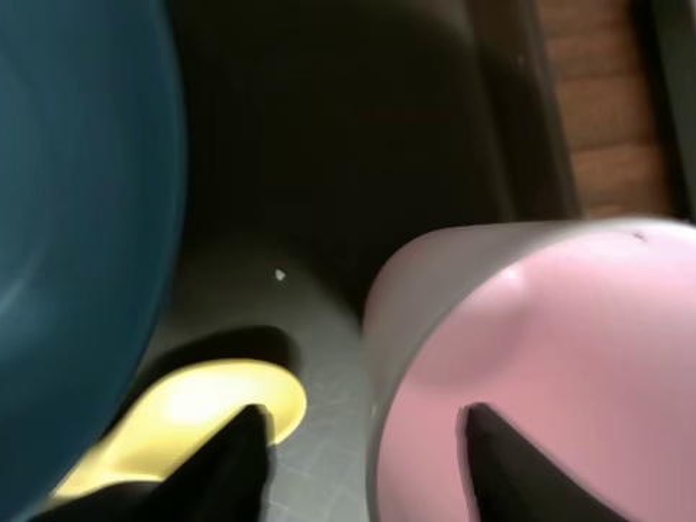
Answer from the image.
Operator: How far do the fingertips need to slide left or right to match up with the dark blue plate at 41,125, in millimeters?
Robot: It comes to 87 millimeters to the left.
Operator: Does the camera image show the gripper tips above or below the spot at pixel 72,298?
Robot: In the camera image, the gripper tips are below the spot at pixel 72,298.
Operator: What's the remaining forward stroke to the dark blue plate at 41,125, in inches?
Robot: About 2.4 inches.
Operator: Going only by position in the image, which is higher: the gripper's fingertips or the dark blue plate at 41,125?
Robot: In the image, the dark blue plate at 41,125 appears higher than the gripper's fingertips.
